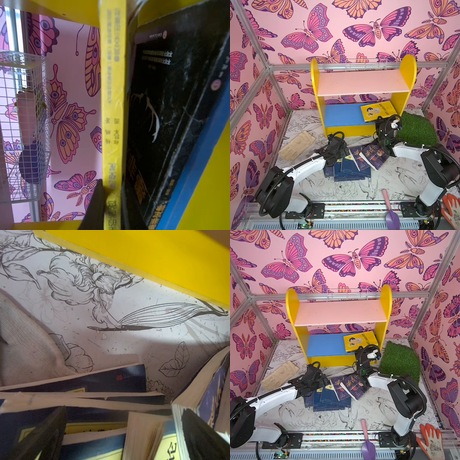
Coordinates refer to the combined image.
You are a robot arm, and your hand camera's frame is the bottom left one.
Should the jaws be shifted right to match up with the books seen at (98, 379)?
Nope
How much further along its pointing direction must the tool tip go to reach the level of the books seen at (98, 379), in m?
Approximately 0.051m
